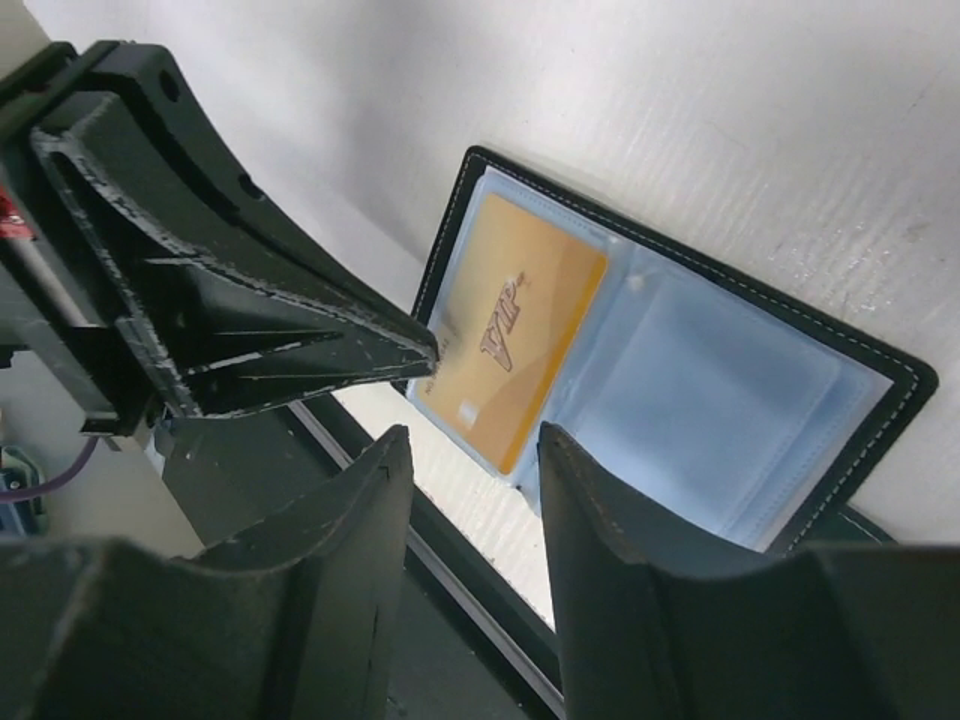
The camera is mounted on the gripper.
The lateral offset of the card holder seen at [744, 408] from the gripper fingertips is 7 centimetres right.
The lateral correction needed for the gold credit card seen at [528, 278] is to the right.
